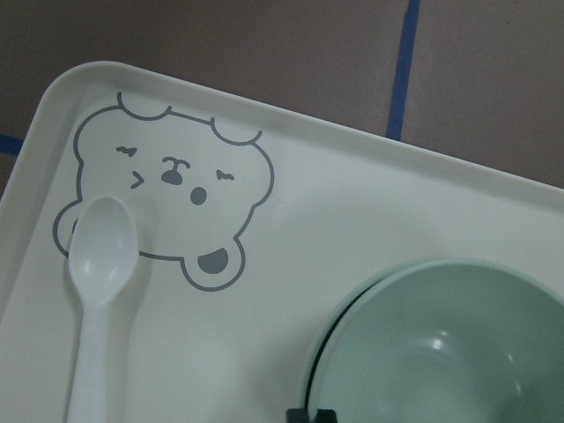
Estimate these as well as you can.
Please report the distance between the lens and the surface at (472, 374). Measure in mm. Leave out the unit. 211
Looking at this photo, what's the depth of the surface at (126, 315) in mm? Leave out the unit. 210
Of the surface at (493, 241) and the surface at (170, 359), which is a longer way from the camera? surface at (493, 241)
